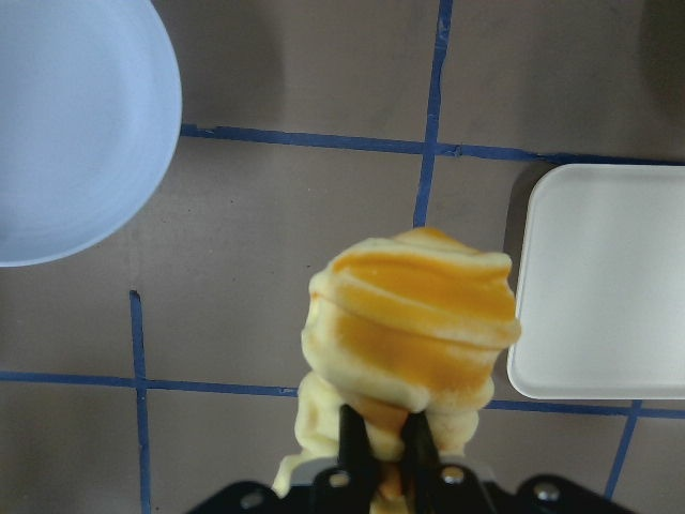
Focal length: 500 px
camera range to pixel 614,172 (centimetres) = 40.3
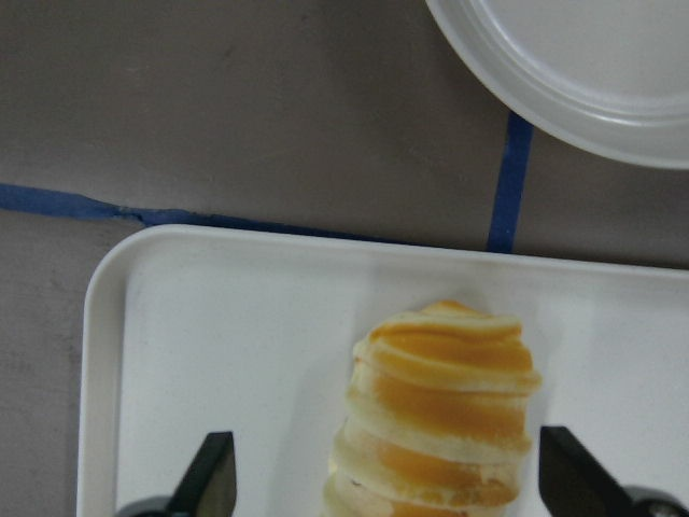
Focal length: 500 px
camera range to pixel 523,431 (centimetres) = 16.6
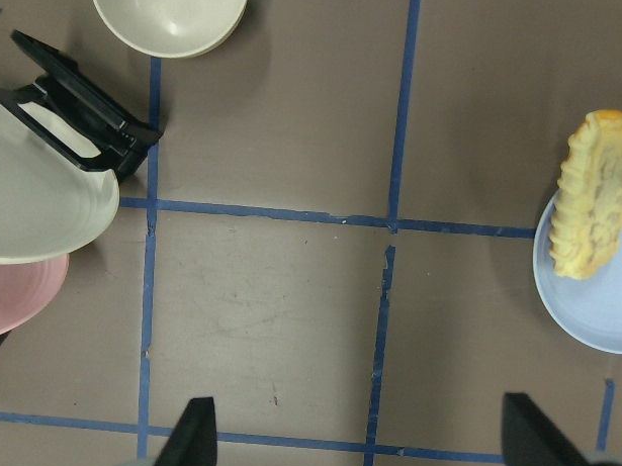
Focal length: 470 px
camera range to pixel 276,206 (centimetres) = 45.4
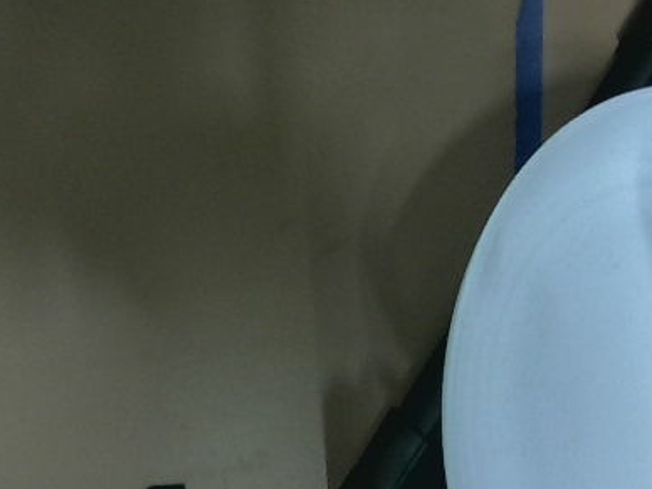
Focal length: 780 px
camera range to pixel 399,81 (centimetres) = 24.4
